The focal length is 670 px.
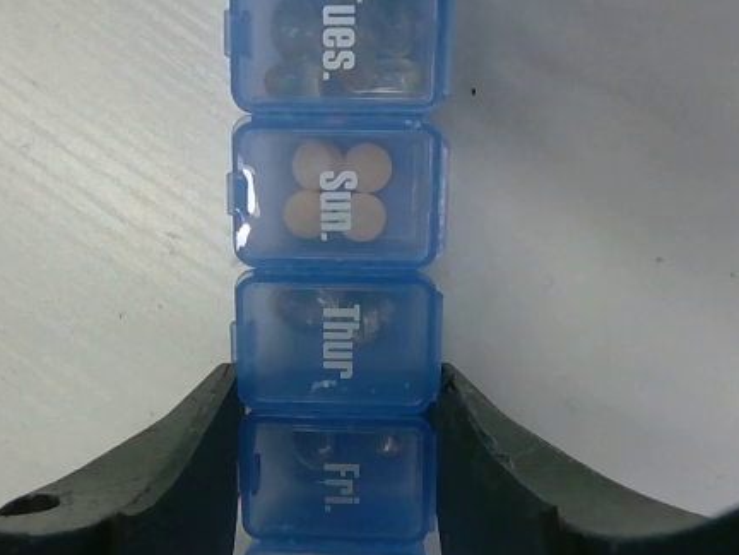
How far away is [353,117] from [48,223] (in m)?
0.074

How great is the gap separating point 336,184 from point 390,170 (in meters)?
0.010

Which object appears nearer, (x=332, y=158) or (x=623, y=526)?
(x=623, y=526)

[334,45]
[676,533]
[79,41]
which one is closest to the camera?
[676,533]

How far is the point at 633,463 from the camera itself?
0.154 meters

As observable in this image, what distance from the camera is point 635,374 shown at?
0.150m

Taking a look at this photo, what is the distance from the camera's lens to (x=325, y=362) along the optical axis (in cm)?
12.5

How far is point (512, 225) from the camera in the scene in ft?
0.474

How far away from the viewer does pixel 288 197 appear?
121 mm

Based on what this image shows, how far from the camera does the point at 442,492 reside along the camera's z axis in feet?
0.425

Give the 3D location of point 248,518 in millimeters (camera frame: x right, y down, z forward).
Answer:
(-24, 47, 129)

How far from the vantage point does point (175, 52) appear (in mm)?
139

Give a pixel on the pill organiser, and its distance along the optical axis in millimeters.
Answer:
(336, 196), 121 millimeters

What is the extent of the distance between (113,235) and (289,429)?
59 mm

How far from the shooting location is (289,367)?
0.409 ft

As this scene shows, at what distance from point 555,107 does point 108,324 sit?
108 mm

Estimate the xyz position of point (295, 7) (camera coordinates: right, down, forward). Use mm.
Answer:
(-13, -47, 116)

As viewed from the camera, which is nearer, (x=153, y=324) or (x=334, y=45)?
(x=334, y=45)
